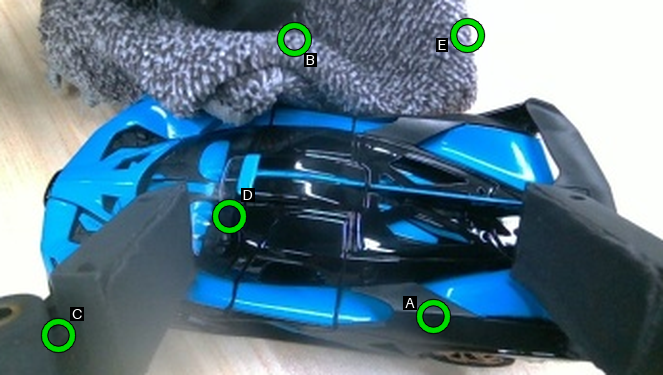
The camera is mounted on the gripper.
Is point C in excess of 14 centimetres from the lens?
no
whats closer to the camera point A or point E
point A
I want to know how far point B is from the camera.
around 11.2 centimetres
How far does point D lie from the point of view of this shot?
around 9.2 centimetres
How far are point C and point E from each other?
around 12.5 centimetres
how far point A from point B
around 7.8 centimetres
